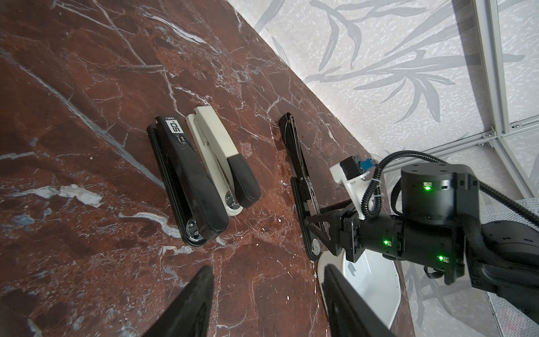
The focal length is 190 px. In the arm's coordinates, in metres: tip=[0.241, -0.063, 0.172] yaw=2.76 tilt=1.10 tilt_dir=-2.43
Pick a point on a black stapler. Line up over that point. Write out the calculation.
Black stapler: pixel (187, 180)
Going straight down, the gripper lands at: (164, 271)
Gap right in the image: about -0.009 m (as if seen from straight overhead; perspective puts the point's pixel right of the landing spot)
Gap up in the image: about 0.082 m
Image right, in the arm's axes = (cos(yaw), sin(yaw)) = (cos(2.76), sin(2.76)) = (-0.928, 0.372)
Image up, in the arm's axes = (-sin(yaw), cos(yaw)) = (-0.372, -0.928)
Move = gap right * image right + gap up * image up = -0.009 * (-0.928, 0.372) + 0.082 * (-0.372, -0.928) = (-0.022, -0.079) m
Goal = tip + move = (0.241, -0.063) + (-0.022, -0.079) = (0.219, -0.142) m
Distance to move = sqrt((-0.022)^2 + (-0.079)^2) = 0.082 m
Lined up to begin with (within 0.02 m)? 0.082 >= 0.02, so no
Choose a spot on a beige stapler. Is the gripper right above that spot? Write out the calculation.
Beige stapler: pixel (212, 146)
Going straight down, the gripper lands at: (164, 271)
Gap right in the image: about 0.011 m
Gap up in the image: about 0.126 m
Image right, in the arm's axes = (cos(yaw), sin(yaw)) = (cos(2.76), sin(2.76)) = (-0.928, 0.372)
Image up, in the arm's axes = (-sin(yaw), cos(yaw)) = (-0.372, -0.928)
Move = gap right * image right + gap up * image up = 0.011 * (-0.928, 0.372) + 0.126 * (-0.372, -0.928) = (-0.057, -0.113) m
Goal = tip + move = (0.241, -0.063) + (-0.057, -0.113) = (0.184, -0.176) m
Distance to move = sqrt((-0.057)^2 + (-0.113)^2) = 0.127 m
Lined up (within 0.02 m)? 0.127 >= 0.02, so no
